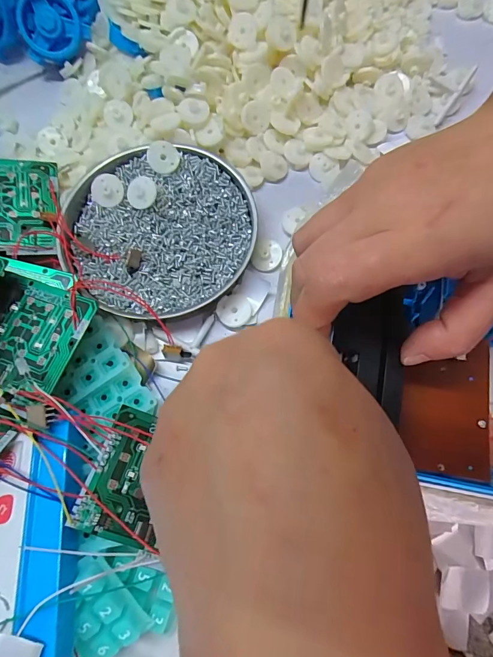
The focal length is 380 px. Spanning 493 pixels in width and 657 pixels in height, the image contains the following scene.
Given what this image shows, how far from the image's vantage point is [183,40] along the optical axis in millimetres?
292

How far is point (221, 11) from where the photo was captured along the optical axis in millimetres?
295

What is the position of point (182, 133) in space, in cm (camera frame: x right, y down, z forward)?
(-4.8, -14.6, 28.4)

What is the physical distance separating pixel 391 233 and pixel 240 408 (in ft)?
0.302

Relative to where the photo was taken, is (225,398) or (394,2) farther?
(394,2)

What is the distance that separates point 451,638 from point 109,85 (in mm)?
433

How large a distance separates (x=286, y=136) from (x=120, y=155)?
128 millimetres

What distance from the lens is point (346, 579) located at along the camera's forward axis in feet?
0.242

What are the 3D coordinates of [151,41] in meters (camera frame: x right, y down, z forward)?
(-0.072, -0.218, 0.289)

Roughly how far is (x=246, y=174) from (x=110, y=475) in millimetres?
230

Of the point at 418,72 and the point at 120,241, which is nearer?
the point at 120,241

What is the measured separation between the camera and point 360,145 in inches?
11.67

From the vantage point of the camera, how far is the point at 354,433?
95mm

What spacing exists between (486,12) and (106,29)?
33.1cm

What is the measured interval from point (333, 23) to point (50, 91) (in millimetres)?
249

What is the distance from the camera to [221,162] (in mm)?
277

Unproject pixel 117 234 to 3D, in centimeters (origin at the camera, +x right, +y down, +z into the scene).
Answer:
(-9.5, -6.9, 28.0)

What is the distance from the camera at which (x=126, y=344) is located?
256 millimetres

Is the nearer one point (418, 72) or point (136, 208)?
point (136, 208)

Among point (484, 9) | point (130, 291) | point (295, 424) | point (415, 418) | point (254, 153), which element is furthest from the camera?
point (484, 9)

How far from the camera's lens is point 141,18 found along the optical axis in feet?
0.983

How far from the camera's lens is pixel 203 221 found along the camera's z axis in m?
0.279

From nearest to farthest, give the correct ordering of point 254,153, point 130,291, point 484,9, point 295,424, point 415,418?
point 295,424 < point 415,418 < point 130,291 < point 254,153 < point 484,9
